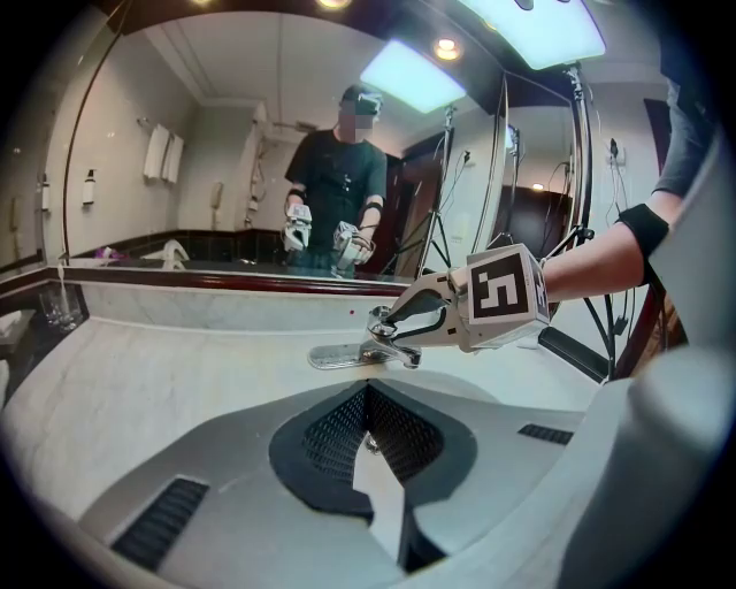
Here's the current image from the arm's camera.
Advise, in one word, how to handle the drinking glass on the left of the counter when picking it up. Gently
Estimate, in the real 3D scene, the distance from point (278, 319) to the faucet at (365, 351). A rough figure will do. About 199 millimeters.
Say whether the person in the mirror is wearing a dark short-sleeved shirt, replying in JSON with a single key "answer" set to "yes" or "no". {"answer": "yes"}
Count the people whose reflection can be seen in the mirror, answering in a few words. One person
Point (390, 376) — depth? A rough figure will do. About 316 millimeters.
